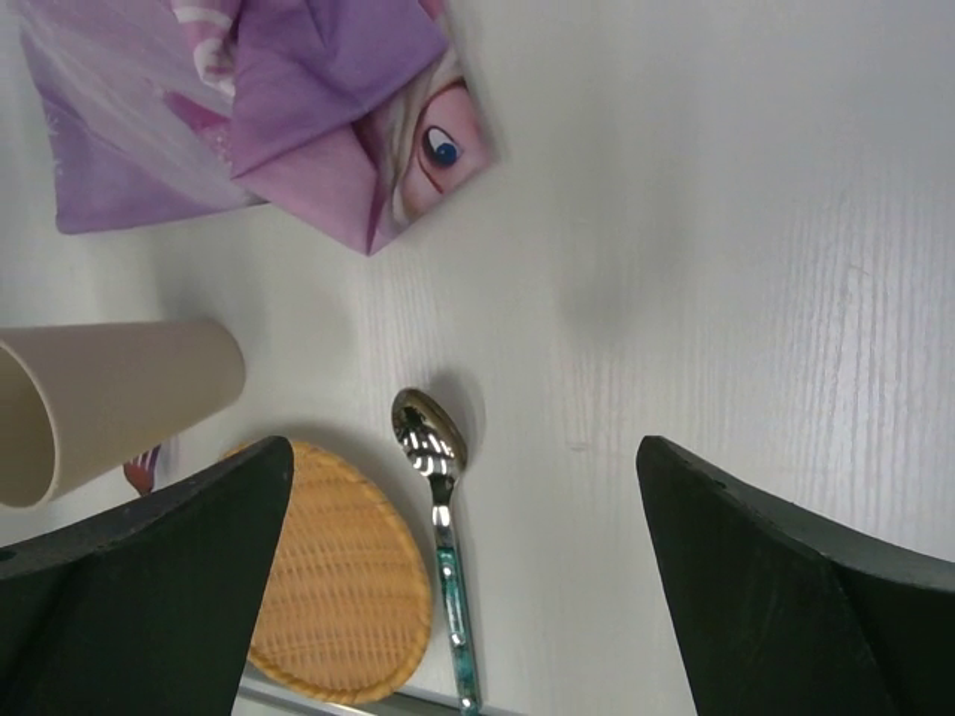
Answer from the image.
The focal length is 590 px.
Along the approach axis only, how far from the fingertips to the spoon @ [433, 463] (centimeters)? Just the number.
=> 8.2
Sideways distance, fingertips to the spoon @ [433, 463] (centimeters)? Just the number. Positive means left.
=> 2.0
